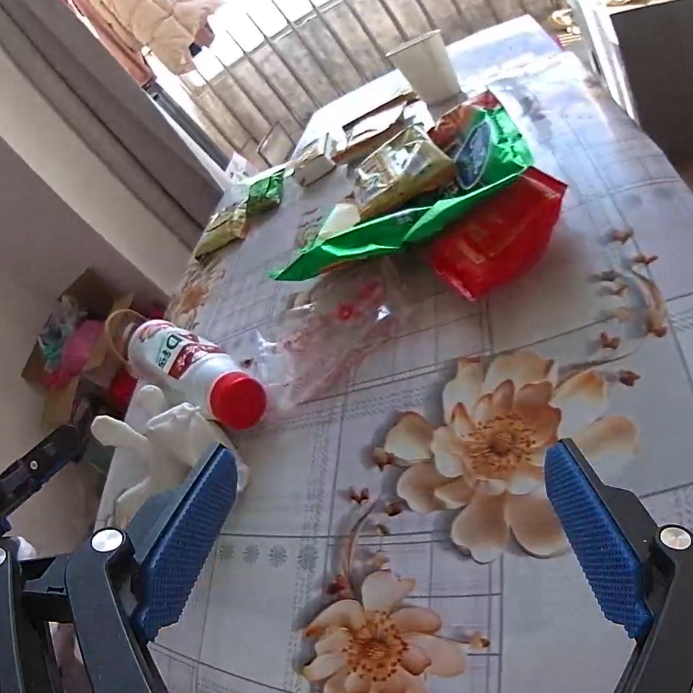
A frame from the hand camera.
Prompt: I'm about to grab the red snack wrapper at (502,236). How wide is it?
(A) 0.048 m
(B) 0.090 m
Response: (A) 0.048 m

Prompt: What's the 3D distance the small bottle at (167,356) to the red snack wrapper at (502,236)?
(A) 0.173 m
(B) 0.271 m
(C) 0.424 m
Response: (B) 0.271 m

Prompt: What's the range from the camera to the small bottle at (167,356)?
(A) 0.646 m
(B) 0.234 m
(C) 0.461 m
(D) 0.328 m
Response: (D) 0.328 m

